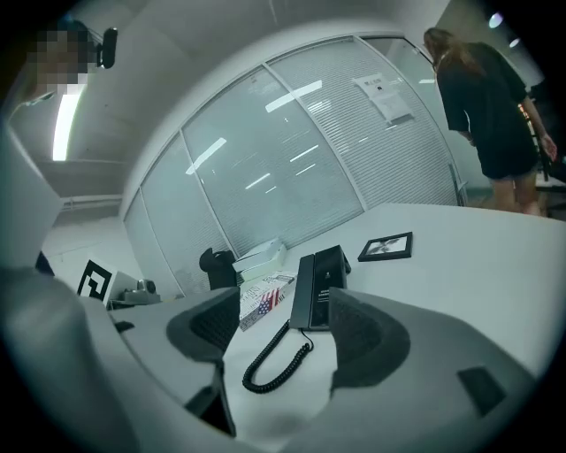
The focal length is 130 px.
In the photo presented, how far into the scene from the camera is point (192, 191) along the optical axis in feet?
3.728

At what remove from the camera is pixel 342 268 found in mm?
271

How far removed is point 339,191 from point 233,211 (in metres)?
0.833

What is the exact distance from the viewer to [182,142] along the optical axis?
3.596 ft

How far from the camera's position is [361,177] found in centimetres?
83.8

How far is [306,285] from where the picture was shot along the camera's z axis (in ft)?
0.970

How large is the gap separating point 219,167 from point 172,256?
47.77 inches

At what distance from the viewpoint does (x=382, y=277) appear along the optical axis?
0.261m

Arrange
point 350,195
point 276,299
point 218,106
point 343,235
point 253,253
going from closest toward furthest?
point 276,299 → point 343,235 → point 253,253 → point 350,195 → point 218,106

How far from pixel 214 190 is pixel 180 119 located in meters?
1.150

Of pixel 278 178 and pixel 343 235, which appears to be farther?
pixel 278 178

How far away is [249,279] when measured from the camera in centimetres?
73.3

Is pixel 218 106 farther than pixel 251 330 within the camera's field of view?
Yes

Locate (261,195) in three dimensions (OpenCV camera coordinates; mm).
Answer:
(-163, -222, 1005)

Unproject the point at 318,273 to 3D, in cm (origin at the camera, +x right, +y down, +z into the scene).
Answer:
(8.5, 11.7, 29.8)

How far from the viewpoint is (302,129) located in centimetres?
86.9

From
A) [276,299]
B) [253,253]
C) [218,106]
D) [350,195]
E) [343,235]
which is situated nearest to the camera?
[276,299]

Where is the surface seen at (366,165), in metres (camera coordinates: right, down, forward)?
(0.598, -0.414, 0.818)

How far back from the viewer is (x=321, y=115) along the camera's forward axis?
2.695ft

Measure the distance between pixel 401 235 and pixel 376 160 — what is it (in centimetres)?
74.2

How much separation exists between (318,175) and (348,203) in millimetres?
289

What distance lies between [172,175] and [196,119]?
0.655 meters

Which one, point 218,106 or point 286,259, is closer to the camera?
point 286,259
